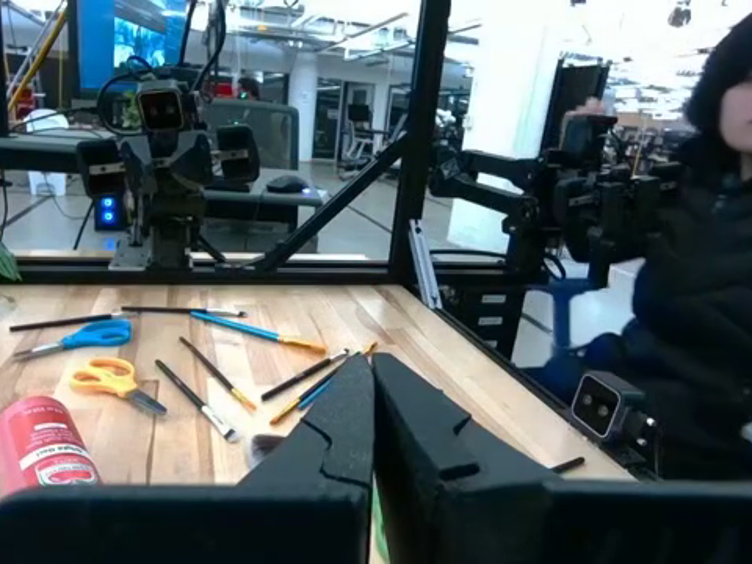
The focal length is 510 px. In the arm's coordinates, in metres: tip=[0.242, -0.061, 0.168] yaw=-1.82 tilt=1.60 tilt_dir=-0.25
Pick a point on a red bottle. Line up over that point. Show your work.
Red bottle: pixel (41, 455)
Where the gripper would land: below the picture
Error right in the picture: about -0.159 m
Error up in the picture: about 0.144 m
Picture right, in the arm's axes = (cos(yaw), sin(yaw)) = (cos(-1.82), sin(-1.82)) = (-0.247, -0.969)
Picture up, in the arm's axes = (-sin(yaw), cos(yaw)) = (0.969, -0.247)
Move = error right * picture right + error up * picture up = -0.159 * (-0.247, -0.969) + 0.144 * (0.969, -0.247) = (0.179, 0.119) m
Target = tip + move = (0.242, -0.061) + (0.179, 0.119) = (0.421, 0.058) m
Length of the move = sqrt(0.179^2 + 0.119^2) = 0.215 m
Lined up before the move (within 0.02 m)? 0.215 >= 0.02, so no
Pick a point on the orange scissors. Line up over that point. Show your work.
Orange scissors: pixel (104, 376)
Where the gripper would land: below the picture
Error right in the picture: about -0.193 m
Error up in the picture: about 0.314 m
Picture right, in the arm's axes = (cos(yaw), sin(yaw)) = (cos(-1.82), sin(-1.82)) = (-0.247, -0.969)
Picture up, in the arm's axes = (-sin(yaw), cos(yaw)) = (0.969, -0.247)
Move = error right * picture right + error up * picture up = -0.193 * (-0.247, -0.969) + 0.314 * (0.969, -0.247) = (0.352, 0.109) m
Target = tip + move = (0.242, -0.061) + (0.352, 0.109) = (0.594, 0.048) m
Length of the move = sqrt(0.352^2 + 0.109^2) = 0.368 m
Lined up before the move (within 0.02 m)? 0.368 >= 0.02, so no
